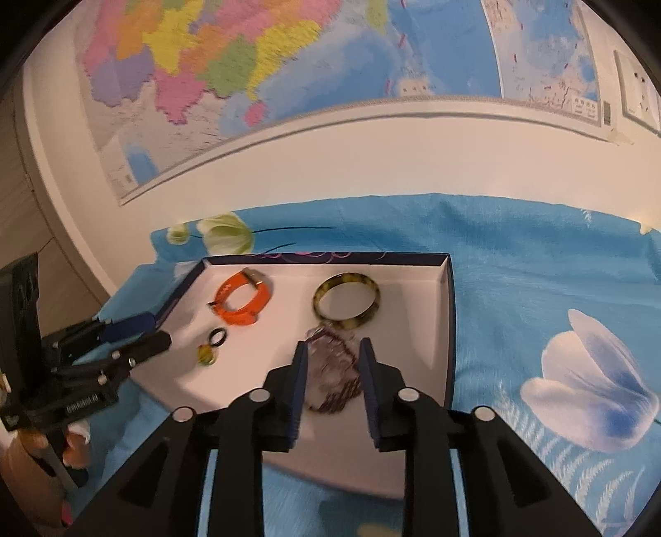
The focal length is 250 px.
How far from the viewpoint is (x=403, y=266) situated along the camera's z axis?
0.729 feet

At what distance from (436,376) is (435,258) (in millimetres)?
101

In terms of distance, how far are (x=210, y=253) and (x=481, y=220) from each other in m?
0.418

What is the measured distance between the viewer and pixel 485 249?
9.44 inches

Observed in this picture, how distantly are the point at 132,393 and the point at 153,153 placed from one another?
396 millimetres

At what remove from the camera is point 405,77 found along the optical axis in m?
0.176

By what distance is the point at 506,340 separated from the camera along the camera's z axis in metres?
0.156

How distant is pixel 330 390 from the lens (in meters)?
0.165

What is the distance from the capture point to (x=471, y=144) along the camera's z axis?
7.93 inches

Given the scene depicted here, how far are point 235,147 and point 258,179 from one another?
58mm

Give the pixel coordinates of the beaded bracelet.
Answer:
(336, 384)

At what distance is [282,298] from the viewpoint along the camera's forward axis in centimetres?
25.3

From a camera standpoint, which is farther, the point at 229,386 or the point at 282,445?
the point at 229,386

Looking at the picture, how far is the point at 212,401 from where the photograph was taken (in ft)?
0.597

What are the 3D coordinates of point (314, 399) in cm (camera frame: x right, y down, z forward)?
(-1.2, 8.0, 16.6)

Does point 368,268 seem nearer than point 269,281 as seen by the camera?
Yes

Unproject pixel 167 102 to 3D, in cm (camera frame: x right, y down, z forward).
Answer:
(-25.3, -28.3, 25.0)

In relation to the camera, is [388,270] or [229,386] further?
[388,270]
